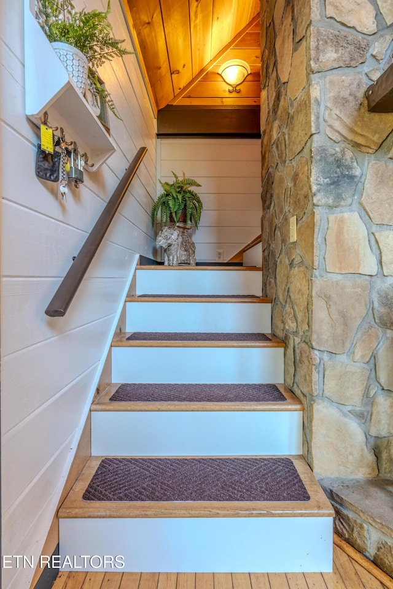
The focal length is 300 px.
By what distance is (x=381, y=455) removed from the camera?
48.0 inches

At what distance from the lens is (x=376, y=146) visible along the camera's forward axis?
1.21m

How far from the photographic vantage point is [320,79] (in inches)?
48.5

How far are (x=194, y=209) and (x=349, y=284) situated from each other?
197 cm

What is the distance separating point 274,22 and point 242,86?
1.51 meters

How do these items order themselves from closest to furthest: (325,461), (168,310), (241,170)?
(325,461), (168,310), (241,170)

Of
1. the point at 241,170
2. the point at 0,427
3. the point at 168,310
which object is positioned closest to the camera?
the point at 0,427

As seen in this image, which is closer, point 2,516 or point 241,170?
point 2,516

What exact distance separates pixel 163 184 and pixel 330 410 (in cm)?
245

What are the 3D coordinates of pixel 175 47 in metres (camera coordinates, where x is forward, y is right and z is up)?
(2.66, -0.19, 2.18)

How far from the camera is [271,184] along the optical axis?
191cm

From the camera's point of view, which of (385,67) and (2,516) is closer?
(2,516)

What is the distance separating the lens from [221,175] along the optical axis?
3.33m

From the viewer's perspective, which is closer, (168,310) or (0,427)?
(0,427)

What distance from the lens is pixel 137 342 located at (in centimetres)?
155

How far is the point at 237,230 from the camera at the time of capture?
3.37m

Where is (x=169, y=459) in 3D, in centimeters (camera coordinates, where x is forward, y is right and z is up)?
(125, -11, -69)

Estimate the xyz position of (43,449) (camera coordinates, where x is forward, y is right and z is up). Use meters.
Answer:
(0.94, -0.47, -0.48)

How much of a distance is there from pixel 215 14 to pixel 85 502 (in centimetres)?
361

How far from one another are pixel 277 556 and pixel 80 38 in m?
1.82

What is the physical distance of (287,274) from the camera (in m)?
1.57

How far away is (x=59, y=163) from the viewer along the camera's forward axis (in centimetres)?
95

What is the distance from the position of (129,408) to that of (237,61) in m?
3.35
